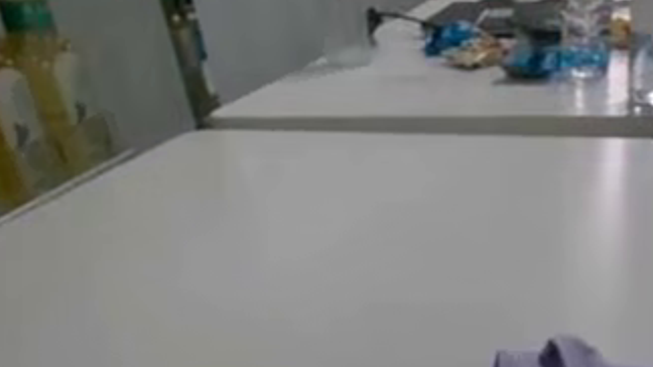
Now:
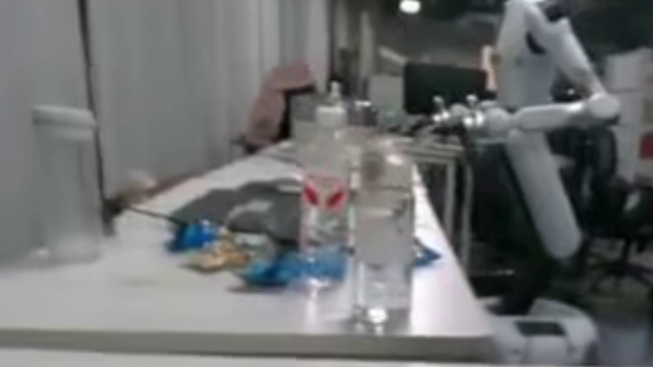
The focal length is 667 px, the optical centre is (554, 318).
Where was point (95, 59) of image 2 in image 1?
out of view
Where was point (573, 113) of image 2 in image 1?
out of view
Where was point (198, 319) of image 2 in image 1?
[473, 106]
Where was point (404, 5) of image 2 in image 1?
out of view
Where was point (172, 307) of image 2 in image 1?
[446, 97]
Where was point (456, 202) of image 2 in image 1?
out of view
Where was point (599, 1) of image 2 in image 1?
out of view
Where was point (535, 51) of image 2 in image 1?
out of view
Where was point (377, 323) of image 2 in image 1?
out of view
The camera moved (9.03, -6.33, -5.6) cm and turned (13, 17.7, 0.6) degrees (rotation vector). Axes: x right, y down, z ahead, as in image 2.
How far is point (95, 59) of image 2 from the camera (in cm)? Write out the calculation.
Same point in image 1: out of view, so can't triangulate
Estimated depth ≈ 269.5 cm
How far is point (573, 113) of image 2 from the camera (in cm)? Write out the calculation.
Same point in image 1: out of view, so can't triangulate
Estimated depth ≈ 209.3 cm
